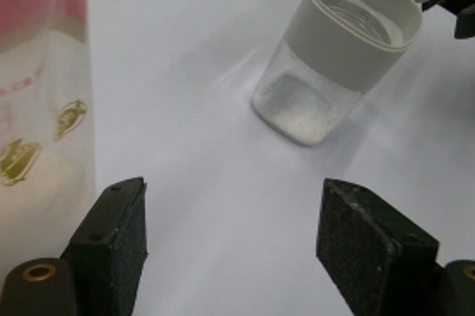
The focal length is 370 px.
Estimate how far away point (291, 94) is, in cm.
26.9
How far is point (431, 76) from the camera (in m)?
0.392
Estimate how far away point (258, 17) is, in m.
0.370
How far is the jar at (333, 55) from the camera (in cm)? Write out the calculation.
Physical span ~ 6.8 cm
Opposite edges: (291, 21), (372, 87)
Span in pixels = sqrt((372 - 291)**2 + (87 - 21)**2) = 104 px
Distance = focal length * physical span / span in pixels = 370 * 6.8 / 104 = 24.2 cm
